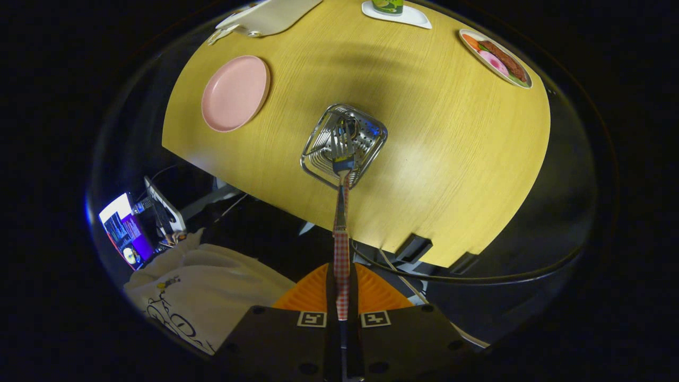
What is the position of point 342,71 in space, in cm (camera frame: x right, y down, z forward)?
(-0.2, -23.8, 21.3)

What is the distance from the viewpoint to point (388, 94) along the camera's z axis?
0.219 metres

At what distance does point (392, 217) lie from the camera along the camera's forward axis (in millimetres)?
326

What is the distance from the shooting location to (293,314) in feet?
0.200

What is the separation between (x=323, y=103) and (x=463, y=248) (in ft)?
1.499

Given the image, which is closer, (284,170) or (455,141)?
(455,141)

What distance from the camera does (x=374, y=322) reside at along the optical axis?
5.6cm

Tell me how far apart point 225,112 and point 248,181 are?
0.200 meters

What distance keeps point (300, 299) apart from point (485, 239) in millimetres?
427

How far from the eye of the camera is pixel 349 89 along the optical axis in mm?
228

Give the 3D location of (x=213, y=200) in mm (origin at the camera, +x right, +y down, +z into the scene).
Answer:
(-1008, 23, 1076)

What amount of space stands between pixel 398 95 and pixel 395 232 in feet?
0.960

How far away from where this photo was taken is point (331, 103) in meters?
0.246

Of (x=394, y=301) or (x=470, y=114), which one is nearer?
(x=394, y=301)

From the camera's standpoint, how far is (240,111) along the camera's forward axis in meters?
0.270

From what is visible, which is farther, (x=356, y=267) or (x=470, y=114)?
(x=470, y=114)

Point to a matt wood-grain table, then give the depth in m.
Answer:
(450,159), 0.246 m

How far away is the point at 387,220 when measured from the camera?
331 mm
